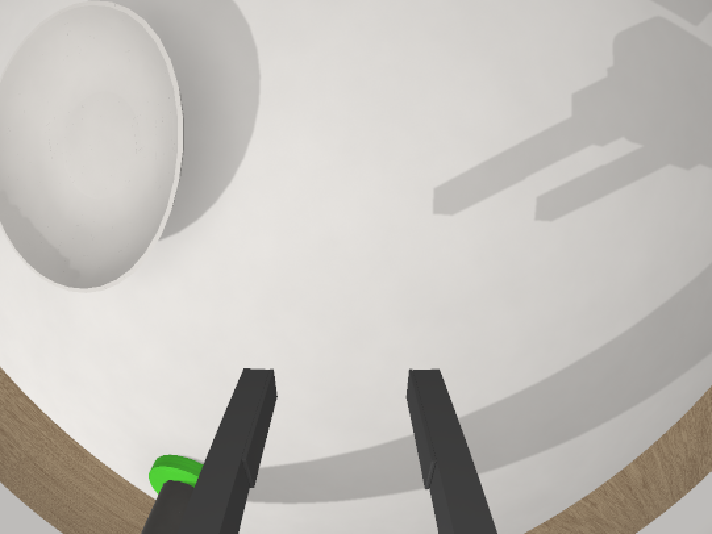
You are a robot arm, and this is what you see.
Quick check: how far is the bowl at column 86, row 146 from the surface at column 657, row 170 in metres? Roughly is fine.
Answer: 0.42 metres.
Quick check: how far is the surface at column 336, row 59 from the surface at column 205, row 162 in metres? Roughly is fine.
Answer: 0.10 metres.
Quick check: how far is the surface at column 341, row 414 from the surface at column 5, row 337 in metres? Roughly is fine.
Answer: 0.38 metres.
